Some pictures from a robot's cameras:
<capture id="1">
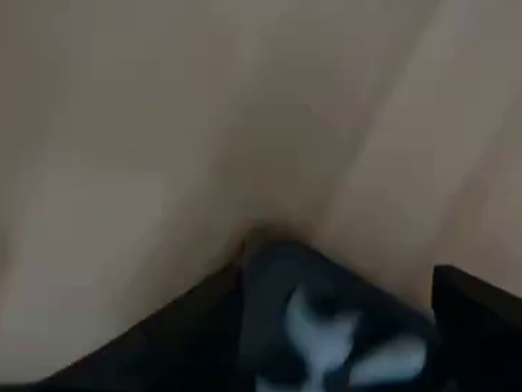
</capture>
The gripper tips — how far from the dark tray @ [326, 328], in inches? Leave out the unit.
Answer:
2.4
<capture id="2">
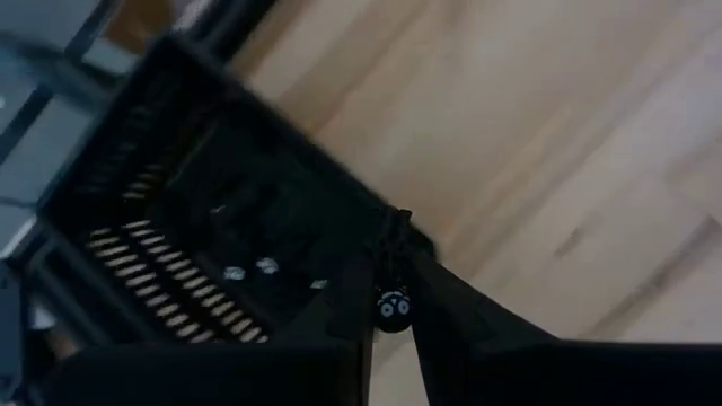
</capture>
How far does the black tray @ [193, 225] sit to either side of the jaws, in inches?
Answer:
4.2 to the left
